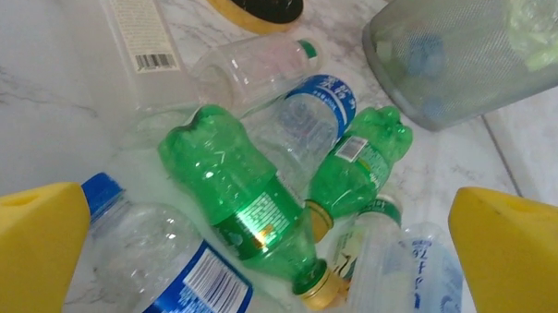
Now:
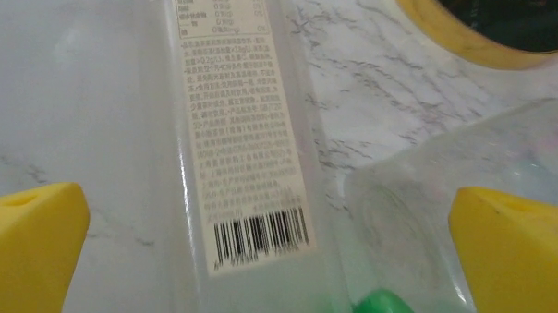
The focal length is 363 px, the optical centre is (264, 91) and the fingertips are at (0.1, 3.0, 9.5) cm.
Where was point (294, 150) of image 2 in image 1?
[164, 33]
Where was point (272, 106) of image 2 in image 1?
[152, 15]
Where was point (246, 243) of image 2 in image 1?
[150, 63]
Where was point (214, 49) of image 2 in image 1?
out of view
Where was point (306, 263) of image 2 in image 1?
[175, 73]
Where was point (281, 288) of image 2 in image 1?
[167, 80]
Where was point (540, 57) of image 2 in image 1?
[281, 26]
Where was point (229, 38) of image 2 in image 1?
out of view
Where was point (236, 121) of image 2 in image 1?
[137, 19]
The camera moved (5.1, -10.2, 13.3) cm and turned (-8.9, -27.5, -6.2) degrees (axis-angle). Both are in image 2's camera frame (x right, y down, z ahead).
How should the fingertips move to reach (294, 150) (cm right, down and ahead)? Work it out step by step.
In image 1: (164, 33)
Lens distortion: small
With the camera's turn undone = (164, 33) rotated by (8.9, 27.5, 6.2) degrees = (352, -28)
Disparity in y = -28 − 150 = -178 px
Pixels from centre = -28 − 91 = -119 px
Depth = (focal length × move down − pixels from centre × move ahead) ÷ disparity = (363 × (-10.2) − (-119) × 13.3) ÷ (-178) = (-3702.6 − (-1582.7)) ÷ (-178) = -2119.9 ÷ (-178) = 11.9 cm
Right of the camera = (x − centre x) × depth ÷ focal length = (294 − 264) × 11.9 ÷ 363 = 1.0 cm
Down from the camera = (y − centre y) × depth ÷ focal length = (150 − 91) × 11.9 ÷ 363 = 1.9 cm
Offset = (right, down, depth) − fingertips = (1.0, 1.9, 11.9) − (0.1, 3.0, 9.5) = (0.9, -1.1, 2.4) cm
Between the fingers? no
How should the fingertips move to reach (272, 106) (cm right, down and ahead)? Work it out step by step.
In image 1: (152, 15)
Lens distortion: small
With the camera's turn undone = (152, 15) rotated by (8.9, 27.5, 6.2) degrees = (342, -47)
Disparity in y = -47 − 106 = -153 px
Pixels from centre = -47 − 91 = -138 px
Depth = (focal length × move down − pixels from centre × move ahead) ÷ disparity = (363 × (-10.2) − (-138) × 13.3) ÷ (-153) = (-3702.6 − (-1835.4)) ÷ (-153) = -1867.2 ÷ (-153) = 12.2 cm
Right of the camera = (x − centre x) × depth ÷ focal length = (272 − 264) × 12.2 ÷ 363 = 0.3 cm
Down from the camera = (y − centre y) × depth ÷ focal length = (106 − 91) × 12.2 ÷ 363 = 0.5 cm
Offset = (right, down, depth) − fingertips = (0.3, 0.5, 12.2) − (0.1, 3.0, 9.5) = (0.2, -2.5, 2.7) cm
Between the fingers? no
